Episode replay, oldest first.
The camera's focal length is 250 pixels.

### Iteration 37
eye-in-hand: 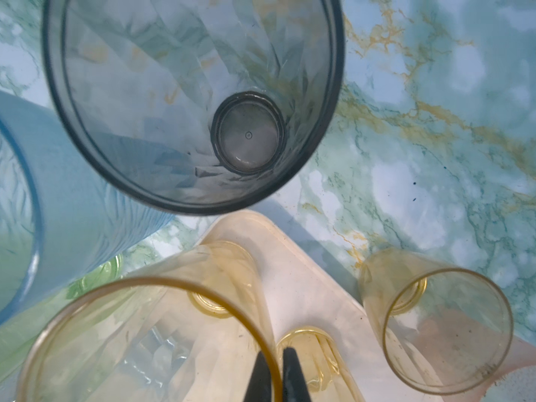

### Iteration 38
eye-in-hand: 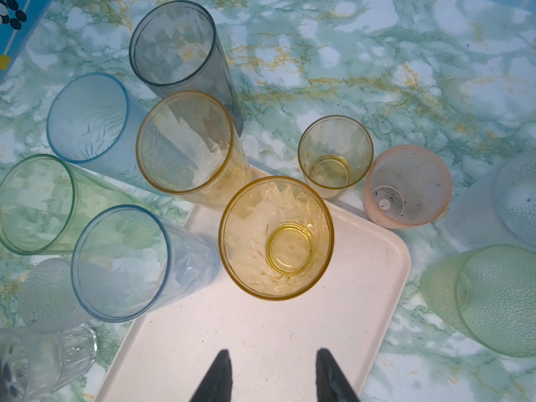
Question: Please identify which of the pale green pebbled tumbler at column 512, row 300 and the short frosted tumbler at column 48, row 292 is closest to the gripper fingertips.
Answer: the pale green pebbled tumbler

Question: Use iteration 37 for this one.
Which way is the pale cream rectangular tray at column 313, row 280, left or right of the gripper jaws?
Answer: right

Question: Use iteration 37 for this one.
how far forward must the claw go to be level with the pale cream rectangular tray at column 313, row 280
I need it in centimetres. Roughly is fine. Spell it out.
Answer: eleven centimetres

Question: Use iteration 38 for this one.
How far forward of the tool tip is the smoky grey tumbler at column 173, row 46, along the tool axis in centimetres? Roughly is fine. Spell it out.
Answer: twenty-five centimetres

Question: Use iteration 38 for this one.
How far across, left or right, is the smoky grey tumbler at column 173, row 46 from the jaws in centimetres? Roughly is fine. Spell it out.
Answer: left by ten centimetres

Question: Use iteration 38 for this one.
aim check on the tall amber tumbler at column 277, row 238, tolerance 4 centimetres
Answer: no

